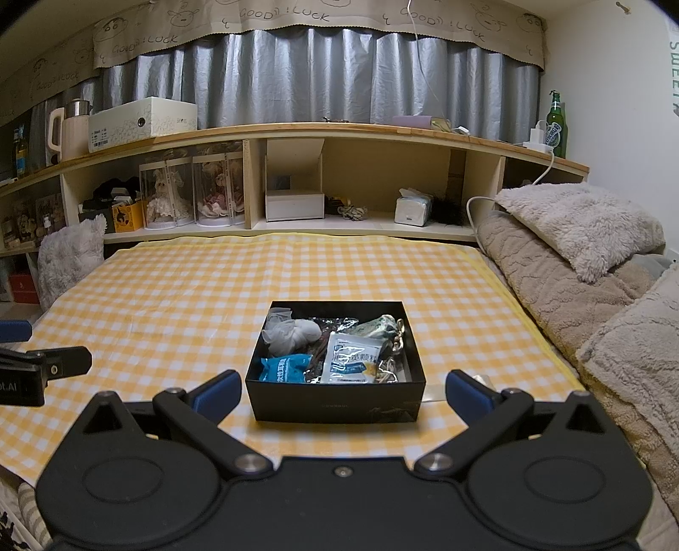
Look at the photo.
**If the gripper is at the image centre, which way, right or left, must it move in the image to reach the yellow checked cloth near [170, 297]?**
left

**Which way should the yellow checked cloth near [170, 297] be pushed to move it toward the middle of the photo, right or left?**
right

